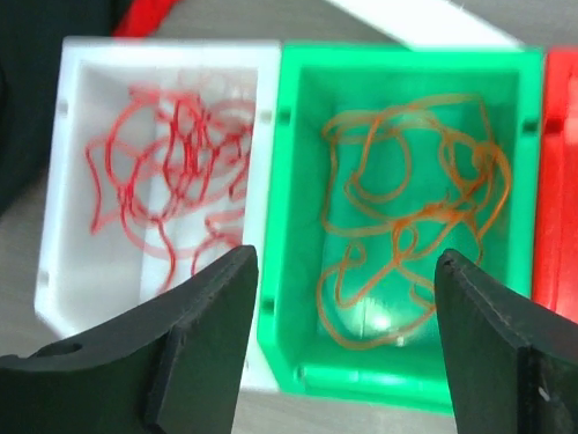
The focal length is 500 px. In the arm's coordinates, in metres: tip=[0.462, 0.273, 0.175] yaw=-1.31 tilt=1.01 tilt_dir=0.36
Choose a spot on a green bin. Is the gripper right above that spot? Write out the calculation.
Green bin: pixel (339, 78)
Going straight down, the gripper lands at: (389, 258)
Gap right in the image ≈ -0.018 m
Gap up in the image ≈ 0.089 m
Image right, in the arm's axes = (cos(yaw), sin(yaw)) = (cos(-1.31), sin(-1.31)) = (0.258, -0.966)
Image up, in the arm's axes = (-sin(yaw), cos(yaw)) = (0.966, 0.258)
Move = gap right · image right + gap up · image up = -0.018 · (0.258, -0.966) + 0.089 · (0.966, 0.258) = (0.081, 0.040) m
Target = tip + move = (0.462, 0.273) + (0.081, 0.040) = (0.543, 0.313) m
Distance to move = √(0.081² + 0.040²) = 0.090 m
Lined up (within 0.02 m)? 0.090 ≥ 0.02, so no
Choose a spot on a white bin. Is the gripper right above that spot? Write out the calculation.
White bin: pixel (101, 277)
Going straight down, the gripper lands at: (389, 258)
Gap right in the image ≈ -0.167 m
Gap up in the image ≈ -0.010 m
Image right, in the arm's axes = (cos(yaw), sin(yaw)) = (cos(-1.31), sin(-1.31)) = (0.258, -0.966)
Image up, in the arm's axes = (-sin(yaw), cos(yaw)) = (0.966, 0.258)
Move = gap right · image right + gap up · image up = -0.167 · (0.258, -0.966) + (-0.010) · (0.966, 0.258) = (-0.053, 0.159) m
Target = tip + move = (0.462, 0.273) + (-0.053, 0.159) = (0.409, 0.432) m
Distance to move = √((-0.053)² + 0.159²) = 0.168 m
Lined up (within 0.02 m)? 0.168 ≥ 0.02, so no
